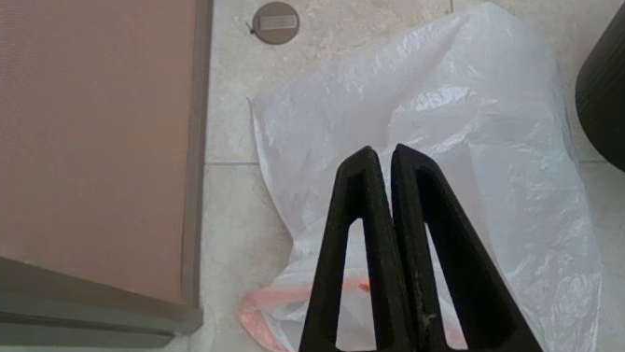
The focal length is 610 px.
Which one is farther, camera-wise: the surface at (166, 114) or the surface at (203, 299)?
The surface at (203, 299).
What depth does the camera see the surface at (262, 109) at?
~715 mm.
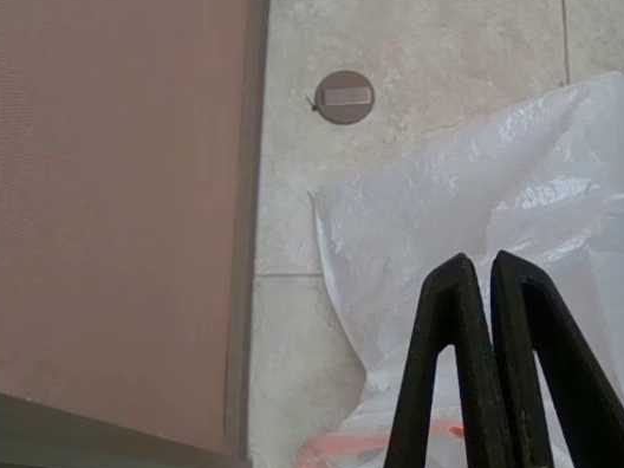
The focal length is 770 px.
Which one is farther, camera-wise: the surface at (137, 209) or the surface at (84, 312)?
The surface at (137, 209).
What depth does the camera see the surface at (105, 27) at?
~439 mm.
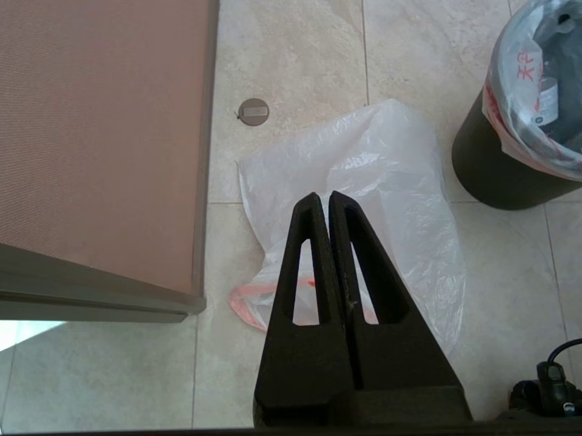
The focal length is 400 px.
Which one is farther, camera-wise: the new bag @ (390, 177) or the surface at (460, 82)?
The surface at (460, 82).
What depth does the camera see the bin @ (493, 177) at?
~619 mm.
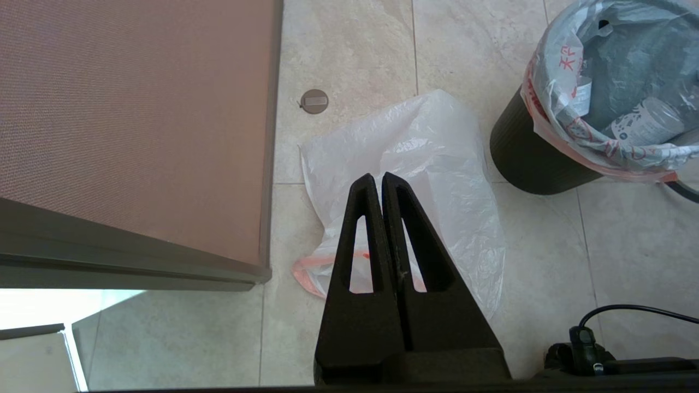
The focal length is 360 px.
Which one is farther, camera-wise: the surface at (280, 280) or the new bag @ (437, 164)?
The surface at (280, 280).
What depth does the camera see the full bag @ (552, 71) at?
~465 mm.
